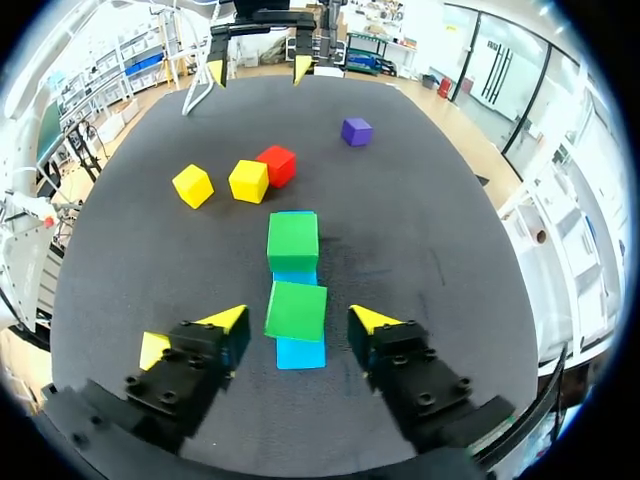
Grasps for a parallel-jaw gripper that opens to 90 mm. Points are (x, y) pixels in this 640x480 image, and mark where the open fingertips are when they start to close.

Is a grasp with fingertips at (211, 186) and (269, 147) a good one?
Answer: No

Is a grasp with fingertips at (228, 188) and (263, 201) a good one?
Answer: Yes

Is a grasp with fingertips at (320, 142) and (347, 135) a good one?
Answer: No

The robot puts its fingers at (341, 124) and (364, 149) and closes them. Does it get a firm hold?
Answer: Yes

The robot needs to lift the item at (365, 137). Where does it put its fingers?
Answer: [[329, 133], [380, 140]]

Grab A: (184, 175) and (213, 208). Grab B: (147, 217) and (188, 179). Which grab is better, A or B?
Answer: A

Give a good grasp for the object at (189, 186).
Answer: [[164, 201], [229, 181]]

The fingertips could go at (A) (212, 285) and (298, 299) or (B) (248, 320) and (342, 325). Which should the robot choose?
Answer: B

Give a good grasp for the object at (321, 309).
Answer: [[256, 313], [335, 321]]

